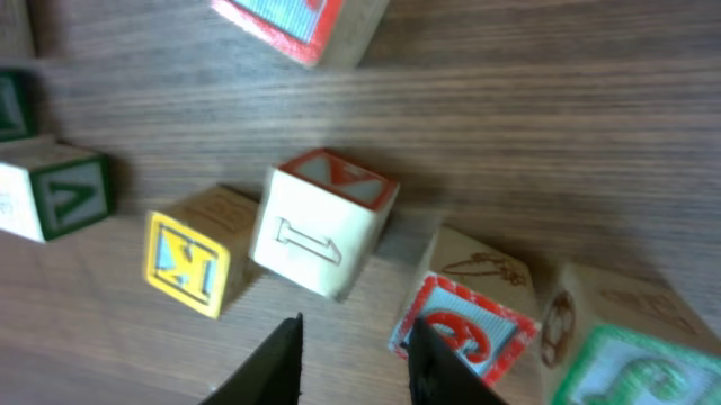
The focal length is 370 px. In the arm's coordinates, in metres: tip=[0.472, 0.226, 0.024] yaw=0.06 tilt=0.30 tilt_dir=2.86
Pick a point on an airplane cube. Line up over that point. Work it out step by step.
Airplane cube: pixel (329, 198)
Where the gripper would land: (385, 269)
Gap right in the image ≈ -0.009 m
Gap up in the image ≈ 0.035 m
Image right, in the arm's axes = (cos(yaw), sin(yaw)) = (cos(0.06), sin(0.06)) = (0.998, 0.060)
Image up, in the arm's axes = (-sin(yaw), cos(yaw)) = (-0.060, 0.998)
Move = gap right · image right + gap up · image up = -0.009 · (0.998, 0.060) + 0.035 · (-0.060, 0.998) = (-0.011, 0.034) m
New position = tip + move = (0.472, 0.226) + (-0.011, 0.034) = (0.461, 0.260) m
Length of the move = √((-0.011)² + 0.034²) = 0.036 m
Already lined up (within 0.02 m)? 0.036 ≥ 0.02, so no
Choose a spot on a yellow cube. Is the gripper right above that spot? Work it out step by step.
Yellow cube: pixel (201, 269)
Where the gripper would land: (385, 269)
Gap right in the image ≈ -0.053 m
Gap up in the image ≈ 0.007 m
Image right, in the arm's axes = (cos(yaw), sin(yaw)) = (cos(0.06), sin(0.06)) = (0.998, 0.060)
Image up, in the arm's axes = (-sin(yaw), cos(yaw)) = (-0.060, 0.998)
Move = gap right · image right + gap up · image up = -0.053 · (0.998, 0.060) + 0.007 · (-0.060, 0.998) = (-0.053, 0.004) m
New position = tip + move = (0.472, 0.226) + (-0.053, 0.004) = (0.419, 0.230) m
Length of the move = √((-0.053)² + 0.004²) = 0.053 m
Lined up (within 0.02 m)? 0.053 ≥ 0.02, so no
